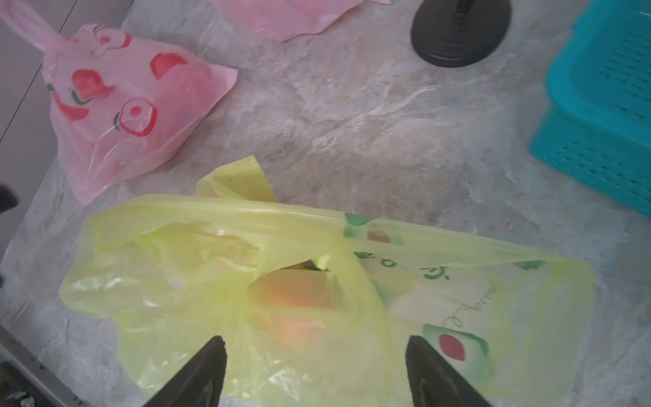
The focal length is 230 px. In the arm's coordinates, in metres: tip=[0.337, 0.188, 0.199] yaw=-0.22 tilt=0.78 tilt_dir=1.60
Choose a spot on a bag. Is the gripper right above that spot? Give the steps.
Bag: at (134, 92)
Spot straight below the gripper: (355, 304)
Gap right in the image ≈ -0.277 m
Gap up in the image ≈ 0.253 m
Image right, in the arm's axes = (cos(yaw), sin(yaw)) = (cos(-0.22), sin(-0.22)) = (0.976, -0.218)
Image up, in the arm's axes = (-sin(yaw), cos(yaw)) = (0.218, 0.976)
Move = gap right × image right + gap up × image up = -0.277 × (0.976, -0.218) + 0.253 × (0.218, 0.976) = (-0.215, 0.307) m
Target = tip + move = (0.337, 0.188) + (-0.215, 0.307) = (0.122, 0.495) m
Length of the move = √((-0.215)² + 0.307²) = 0.375 m
Lined up (within 0.02 m)? 0.375 ≥ 0.02, so no
